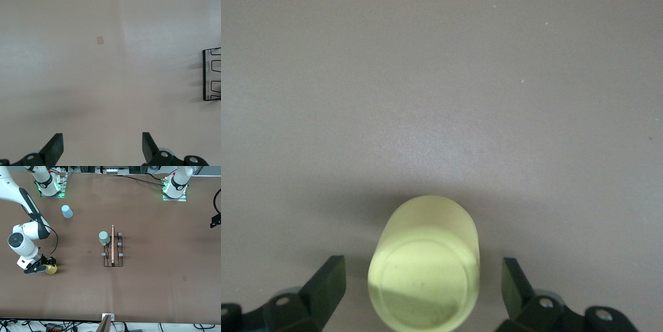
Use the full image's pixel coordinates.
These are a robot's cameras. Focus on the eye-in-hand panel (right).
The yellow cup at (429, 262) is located 40 millimeters from the end effector's fingertips.
